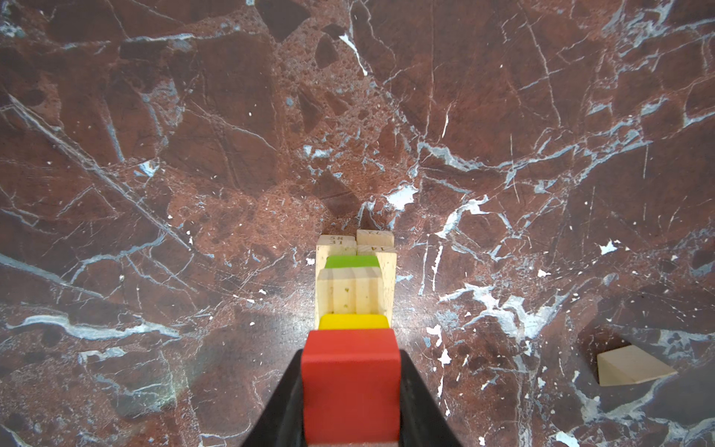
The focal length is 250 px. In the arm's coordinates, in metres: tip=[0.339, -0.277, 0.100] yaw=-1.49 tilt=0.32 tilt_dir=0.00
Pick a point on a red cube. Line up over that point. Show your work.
Red cube: pixel (351, 360)
Going straight down, the gripper lands at: (353, 367)
Offset right in the image ≈ -0.001 m
Offset up in the image ≈ 0.015 m
Image right, in the arm's axes = (cos(yaw), sin(yaw)) = (cos(-1.49), sin(-1.49)) = (0.081, -0.997)
Image up, in the arm's axes = (-sin(yaw), cos(yaw)) = (0.997, 0.081)
Move = offset right * image right + offset up * image up = -0.001 * (0.081, -0.997) + 0.015 * (0.997, 0.081) = (0.015, 0.002) m
Goal = tip + move = (0.339, -0.277) + (0.015, 0.002) = (0.354, -0.275) m
Length of the move = sqrt(0.015^2 + 0.002^2) = 0.015 m
Lined up already (within 0.02 m)? 0.015 < 0.02, so yes
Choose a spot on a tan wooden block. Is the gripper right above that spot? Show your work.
Tan wooden block: pixel (373, 238)
Going straight down, the gripper lands at: (353, 367)
Offset right in the image ≈ 0.017 m
Offset up in the image ≈ 0.031 m
Image right, in the arm's axes = (cos(yaw), sin(yaw)) = (cos(-1.49), sin(-1.49)) = (0.081, -0.997)
Image up, in the arm's axes = (-sin(yaw), cos(yaw)) = (0.997, 0.081)
Move = offset right * image right + offset up * image up = 0.017 * (0.081, -0.997) + 0.031 * (0.997, 0.081) = (0.032, -0.014) m
Goal = tip + move = (0.339, -0.277) + (0.032, -0.014) = (0.371, -0.291) m
Length of the move = sqrt(0.032^2 + (-0.014)^2) = 0.035 m
Lined up (within 0.02 m)? 0.035 >= 0.02, so no
